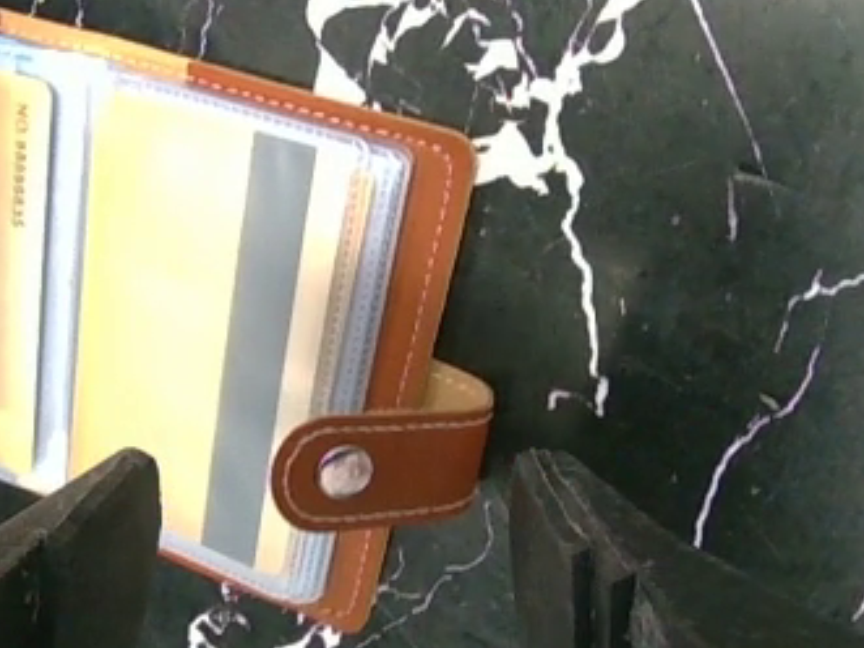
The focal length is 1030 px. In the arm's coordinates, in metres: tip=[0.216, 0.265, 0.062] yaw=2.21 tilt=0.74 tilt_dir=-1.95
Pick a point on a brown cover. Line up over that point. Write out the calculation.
Brown cover: pixel (424, 427)
Going straight down, the gripper lands at: (400, 417)
Offset right in the picture ≈ 0.003 m
Offset up in the picture ≈ -0.002 m
Picture right, in the arm's axes = (cos(yaw), sin(yaw)) = (cos(2.21), sin(2.21)) = (-0.597, 0.803)
Picture up, in the arm's axes = (-sin(yaw), cos(yaw)) = (-0.803, -0.597)
Move = offset right * picture right + offset up * picture up = 0.003 * (-0.597, 0.803) + (-0.002) * (-0.803, -0.597) = (0.000, 0.004) m
Goal = tip + move = (0.216, 0.265) + (0.000, 0.004) = (0.216, 0.269) m
Length of the move = sqrt(0.000^2 + 0.004^2) = 0.004 m
Lined up before moving (within 0.02 m)? 0.004 < 0.02, so yes
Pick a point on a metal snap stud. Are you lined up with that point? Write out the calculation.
Metal snap stud: pixel (343, 471)
Going straight down, the gripper lands at: (400, 417)
Offset right in the picture ≈ -0.007 m
Offset up in the picture ≈ -0.007 m
Picture right, in the arm's axes = (cos(yaw), sin(yaw)) = (cos(2.21), sin(2.21)) = (-0.597, 0.803)
Picture up, in the arm's axes = (-sin(yaw), cos(yaw)) = (-0.803, -0.597)
Move = offset right * picture right + offset up * picture up = -0.007 * (-0.597, 0.803) + (-0.007) * (-0.803, -0.597) = (0.010, -0.001) m
Goal = tip + move = (0.216, 0.265) + (0.010, -0.001) = (0.226, 0.264) m
Length of the move = sqrt(0.010^2 + (-0.001)^2) = 0.010 m
Lined up (within 0.02 m)? 0.010 < 0.02, so yes
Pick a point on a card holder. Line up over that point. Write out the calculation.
Card holder: pixel (215, 249)
Going straight down, the gripper lands at: (400, 417)
Offset right in the picture ≈ -0.042 m
Offset up in the picture ≈ 0.024 m
Picture right, in the arm's axes = (cos(yaw), sin(yaw)) = (cos(2.21), sin(2.21)) = (-0.597, 0.803)
Picture up, in the arm's axes = (-sin(yaw), cos(yaw)) = (-0.803, -0.597)
Move = offset right * picture right + offset up * picture up = -0.042 * (-0.597, 0.803) + 0.024 * (-0.803, -0.597) = (0.006, -0.048) m
Goal = tip + move = (0.216, 0.265) + (0.006, -0.048) = (0.222, 0.217) m
Length of the move = sqrt(0.006^2 + (-0.048)^2) = 0.048 m
Lined up before moving (within 0.02 m)? 0.048 >= 0.02, so no
